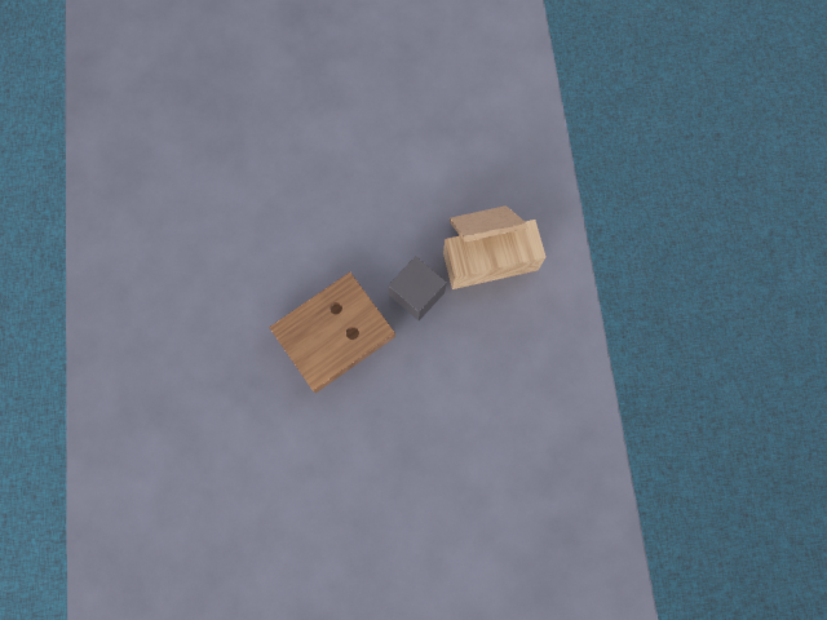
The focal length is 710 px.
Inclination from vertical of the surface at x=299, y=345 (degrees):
90
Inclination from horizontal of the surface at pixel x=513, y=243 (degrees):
0
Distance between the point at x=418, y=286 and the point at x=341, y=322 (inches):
3
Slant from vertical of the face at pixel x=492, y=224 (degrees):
36
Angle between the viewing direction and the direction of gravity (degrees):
14
